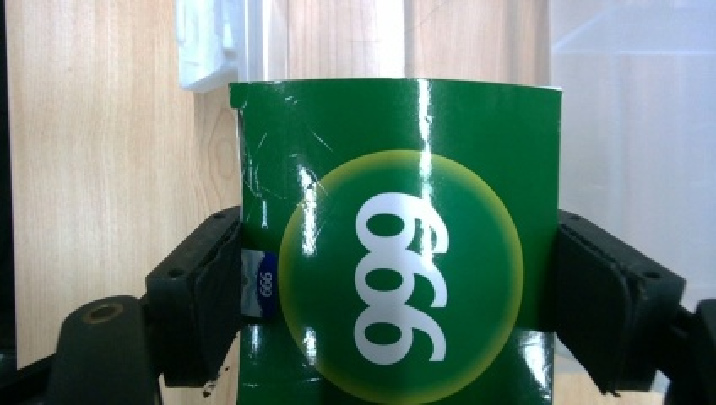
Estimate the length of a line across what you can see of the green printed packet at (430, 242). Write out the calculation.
Physical size ≈ 7.0 cm
Edges: (244, 242), (553, 242)
Apparent size = 553 - 244 = 309 px
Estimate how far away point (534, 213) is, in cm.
8.0
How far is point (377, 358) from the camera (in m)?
0.079
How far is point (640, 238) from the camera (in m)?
0.255
